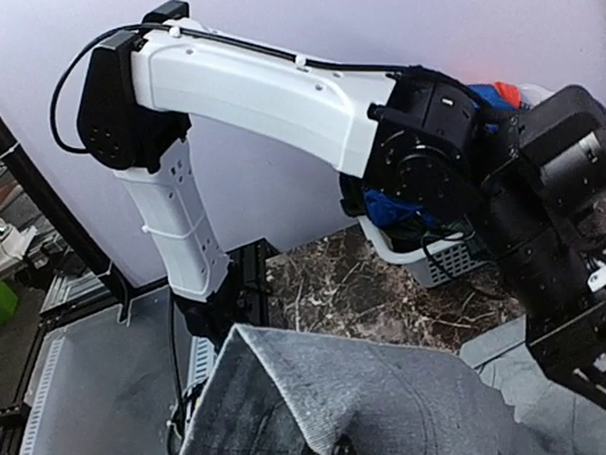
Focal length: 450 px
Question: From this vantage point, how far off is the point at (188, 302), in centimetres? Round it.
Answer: approximately 52 cm

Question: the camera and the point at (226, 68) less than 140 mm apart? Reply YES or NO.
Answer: NO

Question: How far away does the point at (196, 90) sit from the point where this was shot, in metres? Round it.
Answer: approximately 0.29 m

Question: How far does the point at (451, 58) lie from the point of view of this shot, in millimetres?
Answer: approximately 629 mm

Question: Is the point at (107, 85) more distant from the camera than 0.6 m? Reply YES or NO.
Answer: NO

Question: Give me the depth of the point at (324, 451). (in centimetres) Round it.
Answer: approximately 8 cm

